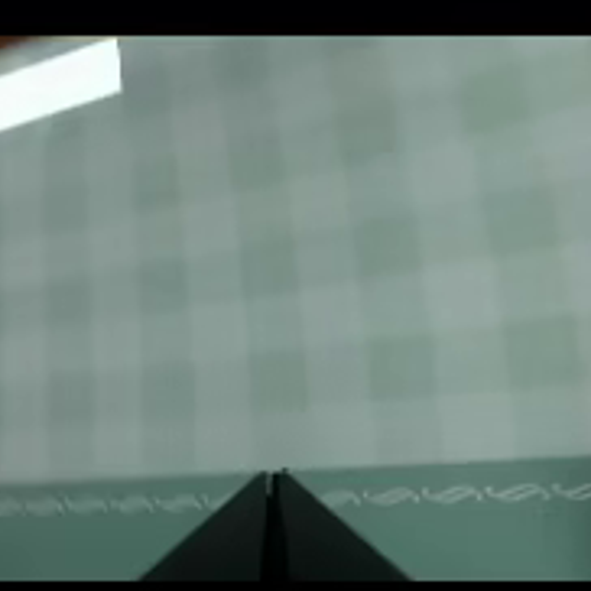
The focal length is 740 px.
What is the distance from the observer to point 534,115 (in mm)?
458

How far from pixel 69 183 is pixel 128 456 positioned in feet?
0.73

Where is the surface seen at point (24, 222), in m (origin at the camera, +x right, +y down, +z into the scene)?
(-0.218, -0.059, 0.597)

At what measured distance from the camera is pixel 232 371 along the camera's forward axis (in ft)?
1.64

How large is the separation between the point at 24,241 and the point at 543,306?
39.6 centimetres

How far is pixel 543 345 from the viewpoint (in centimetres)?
42.8

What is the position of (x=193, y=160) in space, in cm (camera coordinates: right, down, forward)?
(-7.5, -9.8, 54.8)

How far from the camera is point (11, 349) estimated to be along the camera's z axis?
0.57 metres

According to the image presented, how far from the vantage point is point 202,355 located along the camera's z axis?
1.672 feet

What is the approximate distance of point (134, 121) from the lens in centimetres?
57.3

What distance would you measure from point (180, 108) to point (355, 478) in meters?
0.30

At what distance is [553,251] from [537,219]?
0.02 meters

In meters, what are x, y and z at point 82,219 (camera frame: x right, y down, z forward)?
(-0.165, -0.059, 0.576)

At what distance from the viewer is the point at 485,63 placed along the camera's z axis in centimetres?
47.6

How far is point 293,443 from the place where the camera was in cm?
47.0

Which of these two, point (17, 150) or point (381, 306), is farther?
point (17, 150)

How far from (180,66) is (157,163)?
2.88 inches

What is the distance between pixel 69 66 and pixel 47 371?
9.64 inches

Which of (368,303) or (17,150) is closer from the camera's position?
(368,303)

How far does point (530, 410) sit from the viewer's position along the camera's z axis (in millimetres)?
422

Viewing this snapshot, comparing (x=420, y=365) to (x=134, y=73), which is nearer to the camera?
(x=420, y=365)
